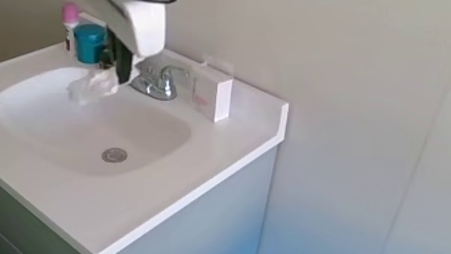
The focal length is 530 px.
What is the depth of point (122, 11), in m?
0.68
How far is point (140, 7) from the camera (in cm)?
64.3
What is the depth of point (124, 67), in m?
0.79
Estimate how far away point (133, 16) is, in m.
0.64
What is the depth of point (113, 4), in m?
0.70
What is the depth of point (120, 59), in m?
0.77
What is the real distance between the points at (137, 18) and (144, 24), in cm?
1.3
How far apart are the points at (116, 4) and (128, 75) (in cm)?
13.5
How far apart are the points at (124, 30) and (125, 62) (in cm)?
9.5
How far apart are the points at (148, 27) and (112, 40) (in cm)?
12.7
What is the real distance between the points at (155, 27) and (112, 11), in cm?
8.3
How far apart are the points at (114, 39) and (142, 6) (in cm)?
12.4
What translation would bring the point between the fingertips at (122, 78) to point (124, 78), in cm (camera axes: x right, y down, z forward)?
0.3, 0.1, -0.9
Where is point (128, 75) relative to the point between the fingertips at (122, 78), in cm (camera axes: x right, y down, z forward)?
0.9, -0.3, -0.9
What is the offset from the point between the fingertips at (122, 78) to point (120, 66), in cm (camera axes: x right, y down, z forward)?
-0.1, -1.3, -3.3
